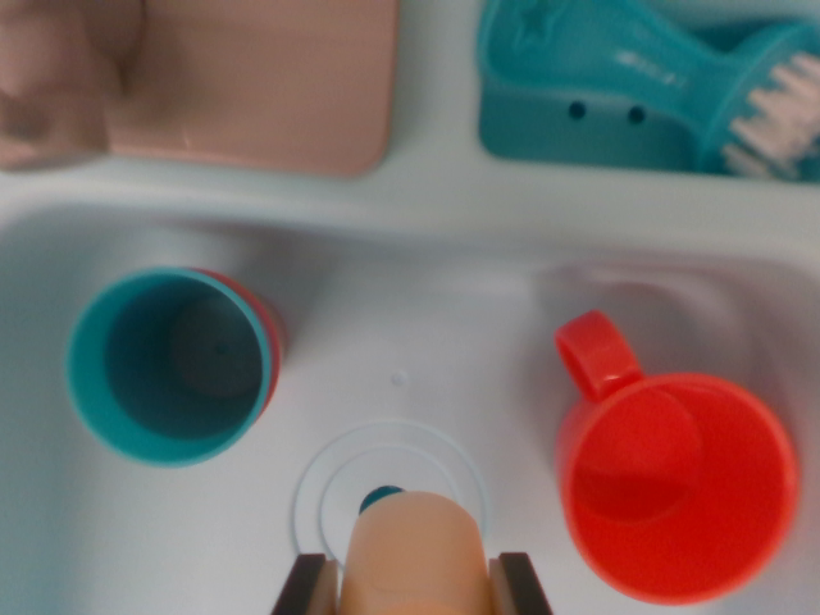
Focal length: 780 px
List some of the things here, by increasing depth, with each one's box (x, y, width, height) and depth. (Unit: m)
1. brown plastic faucet: [0, 0, 144, 169], 0.116 m
2. brown plastic tray: [106, 0, 292, 176], 0.149 m
3. teal scrub brush: [479, 0, 341, 179], 0.180 m
4. teal plastic cup: [67, 268, 215, 198], 0.213 m
5. red plastic mug: [556, 311, 242, 294], 0.234 m

